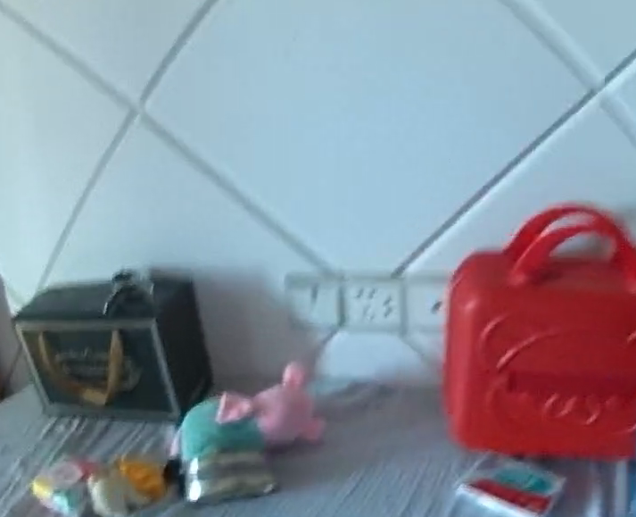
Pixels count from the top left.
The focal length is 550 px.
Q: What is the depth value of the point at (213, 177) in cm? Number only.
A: 72.9
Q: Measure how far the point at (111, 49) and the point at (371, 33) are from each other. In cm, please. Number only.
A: 35.1
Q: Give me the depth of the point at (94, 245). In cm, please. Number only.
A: 81.0
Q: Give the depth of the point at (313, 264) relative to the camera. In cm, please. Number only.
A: 74.6
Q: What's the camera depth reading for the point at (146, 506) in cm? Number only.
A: 59.5
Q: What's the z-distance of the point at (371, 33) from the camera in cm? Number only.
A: 62.1
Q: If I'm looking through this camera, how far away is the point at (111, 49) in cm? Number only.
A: 68.9
